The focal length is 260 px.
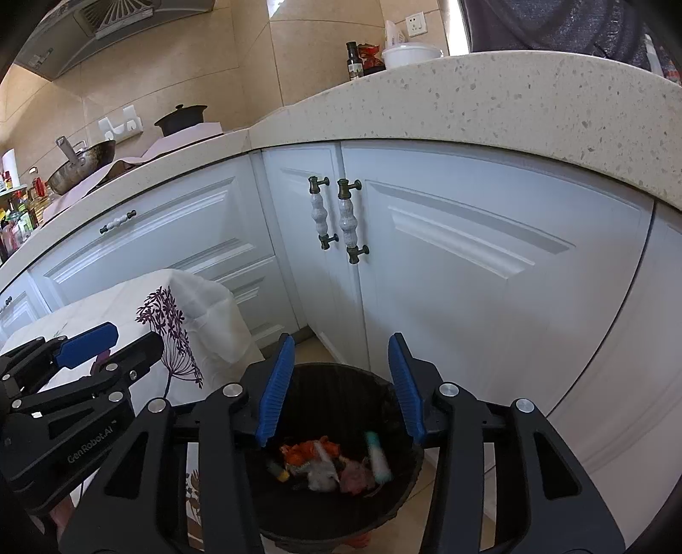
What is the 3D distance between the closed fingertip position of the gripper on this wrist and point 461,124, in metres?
0.150

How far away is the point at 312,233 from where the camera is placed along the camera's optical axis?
522mm

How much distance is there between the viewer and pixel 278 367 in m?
0.094

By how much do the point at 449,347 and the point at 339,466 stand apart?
250 mm

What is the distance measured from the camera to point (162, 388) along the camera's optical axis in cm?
21.7

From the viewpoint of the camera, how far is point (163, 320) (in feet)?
0.900

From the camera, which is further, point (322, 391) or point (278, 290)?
point (278, 290)

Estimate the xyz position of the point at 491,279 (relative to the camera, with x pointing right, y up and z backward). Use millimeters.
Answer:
(127, -4, -198)

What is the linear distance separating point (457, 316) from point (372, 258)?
5.78 inches

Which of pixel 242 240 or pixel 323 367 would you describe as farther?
pixel 242 240

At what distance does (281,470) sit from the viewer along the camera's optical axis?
0.330 metres

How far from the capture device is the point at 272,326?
2.852ft

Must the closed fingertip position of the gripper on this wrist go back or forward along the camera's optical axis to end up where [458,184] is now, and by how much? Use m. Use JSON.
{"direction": "forward", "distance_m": 0.059}

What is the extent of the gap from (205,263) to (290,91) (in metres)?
0.559

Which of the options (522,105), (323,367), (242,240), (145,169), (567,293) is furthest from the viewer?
(242,240)

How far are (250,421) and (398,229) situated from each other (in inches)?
10.06

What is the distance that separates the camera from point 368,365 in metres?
0.553

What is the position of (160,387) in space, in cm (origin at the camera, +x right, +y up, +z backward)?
(-19.6, -12.1, -21.4)

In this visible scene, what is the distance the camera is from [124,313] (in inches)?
9.75

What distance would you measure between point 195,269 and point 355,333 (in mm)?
469

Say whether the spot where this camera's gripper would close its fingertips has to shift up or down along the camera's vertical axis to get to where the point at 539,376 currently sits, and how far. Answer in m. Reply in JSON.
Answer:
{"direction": "down", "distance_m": 0.055}

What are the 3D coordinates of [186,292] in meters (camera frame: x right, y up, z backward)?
(-0.242, -0.027, -0.356)

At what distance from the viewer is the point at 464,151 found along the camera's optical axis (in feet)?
0.540

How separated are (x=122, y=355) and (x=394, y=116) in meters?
0.241

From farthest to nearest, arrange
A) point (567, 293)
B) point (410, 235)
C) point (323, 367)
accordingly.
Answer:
point (323, 367) > point (410, 235) > point (567, 293)

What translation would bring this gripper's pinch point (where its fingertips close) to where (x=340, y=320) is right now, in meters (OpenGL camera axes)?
(-0.006, -0.066, -0.457)

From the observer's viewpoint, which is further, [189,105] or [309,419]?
[189,105]
